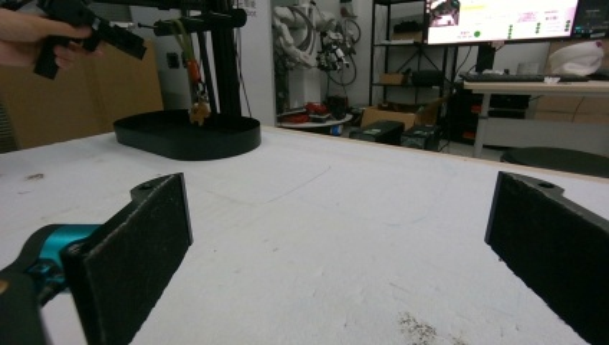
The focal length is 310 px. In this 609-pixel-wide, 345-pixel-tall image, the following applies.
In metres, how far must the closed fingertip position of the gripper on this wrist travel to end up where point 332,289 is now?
0.10

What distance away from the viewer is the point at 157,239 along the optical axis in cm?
7.6

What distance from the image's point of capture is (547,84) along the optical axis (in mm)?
1165

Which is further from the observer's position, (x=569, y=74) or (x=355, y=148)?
(x=569, y=74)

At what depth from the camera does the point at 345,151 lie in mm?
442

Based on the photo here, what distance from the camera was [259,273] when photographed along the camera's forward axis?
0.668ft

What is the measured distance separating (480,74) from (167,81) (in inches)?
82.38

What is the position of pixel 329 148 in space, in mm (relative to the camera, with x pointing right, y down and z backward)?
(37, -34, -459)

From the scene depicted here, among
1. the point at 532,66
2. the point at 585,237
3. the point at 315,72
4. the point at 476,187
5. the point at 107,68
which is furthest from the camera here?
the point at 315,72

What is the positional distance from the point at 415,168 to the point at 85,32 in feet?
1.52

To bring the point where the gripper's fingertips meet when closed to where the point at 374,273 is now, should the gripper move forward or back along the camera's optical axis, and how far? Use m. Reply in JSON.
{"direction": "forward", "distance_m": 0.087}

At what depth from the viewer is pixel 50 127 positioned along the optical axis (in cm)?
151.9

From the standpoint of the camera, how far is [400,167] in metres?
0.38

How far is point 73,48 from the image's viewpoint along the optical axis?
0.43 meters

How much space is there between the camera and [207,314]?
0.17m

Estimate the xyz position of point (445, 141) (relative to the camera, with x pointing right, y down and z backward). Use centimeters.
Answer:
(117.2, -25.1, -257.6)

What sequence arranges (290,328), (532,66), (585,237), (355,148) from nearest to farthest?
(585,237) → (290,328) → (355,148) → (532,66)

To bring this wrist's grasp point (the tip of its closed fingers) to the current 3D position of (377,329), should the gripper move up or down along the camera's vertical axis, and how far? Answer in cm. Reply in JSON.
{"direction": "down", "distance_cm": 7.4}

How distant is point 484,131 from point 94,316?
1885mm

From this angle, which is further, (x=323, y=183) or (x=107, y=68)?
(x=107, y=68)

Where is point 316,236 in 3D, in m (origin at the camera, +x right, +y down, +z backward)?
(0.010, 0.050, -0.243)

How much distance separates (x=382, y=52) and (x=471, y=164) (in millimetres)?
3109

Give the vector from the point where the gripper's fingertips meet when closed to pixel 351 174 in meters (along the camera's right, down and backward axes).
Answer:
(0.045, -0.003, -0.247)

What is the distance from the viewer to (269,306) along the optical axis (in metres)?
0.18

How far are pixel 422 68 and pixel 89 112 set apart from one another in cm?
273.5

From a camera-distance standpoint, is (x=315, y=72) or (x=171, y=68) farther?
(x=315, y=72)

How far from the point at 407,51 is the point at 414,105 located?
2.116ft
